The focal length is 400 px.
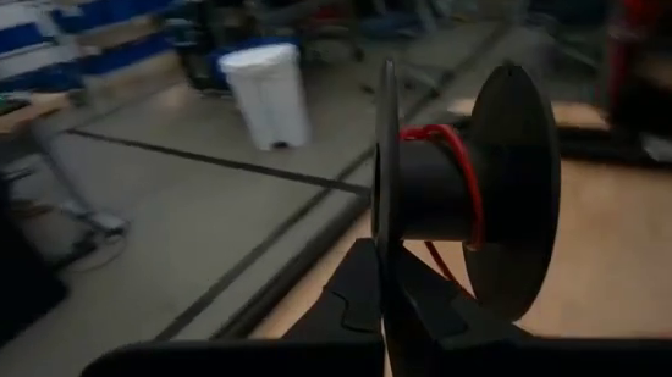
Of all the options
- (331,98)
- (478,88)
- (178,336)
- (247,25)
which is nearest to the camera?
(178,336)

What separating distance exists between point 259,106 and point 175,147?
100.6 cm

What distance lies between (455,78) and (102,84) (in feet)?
13.539

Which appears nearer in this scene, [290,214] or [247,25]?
[290,214]

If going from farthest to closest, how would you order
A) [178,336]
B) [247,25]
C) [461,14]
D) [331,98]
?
[461,14]
[247,25]
[331,98]
[178,336]

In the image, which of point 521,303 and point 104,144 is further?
point 104,144

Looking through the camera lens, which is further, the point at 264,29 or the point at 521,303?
the point at 264,29

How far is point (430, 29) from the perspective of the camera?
2.758m

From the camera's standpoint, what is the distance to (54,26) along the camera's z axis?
4.493m

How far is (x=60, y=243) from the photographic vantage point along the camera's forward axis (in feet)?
7.257

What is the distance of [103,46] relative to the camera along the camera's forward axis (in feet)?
15.311

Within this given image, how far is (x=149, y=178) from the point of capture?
2734mm

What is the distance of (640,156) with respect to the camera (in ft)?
1.546

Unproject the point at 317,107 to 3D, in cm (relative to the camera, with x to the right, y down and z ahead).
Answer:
(-15.1, -65.2, 321.1)

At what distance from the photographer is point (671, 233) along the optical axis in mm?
380

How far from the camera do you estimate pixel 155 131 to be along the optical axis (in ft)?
11.725

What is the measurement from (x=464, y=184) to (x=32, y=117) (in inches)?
88.20

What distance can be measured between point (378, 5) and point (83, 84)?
144.66 inches

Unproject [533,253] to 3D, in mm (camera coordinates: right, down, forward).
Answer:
(51, 17, 100)

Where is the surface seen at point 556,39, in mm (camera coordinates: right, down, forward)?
(1565, -1058, 2740)

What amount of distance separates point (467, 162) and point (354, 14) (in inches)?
156.41

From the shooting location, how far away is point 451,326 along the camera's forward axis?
62mm

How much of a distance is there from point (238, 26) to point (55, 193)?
2030 millimetres
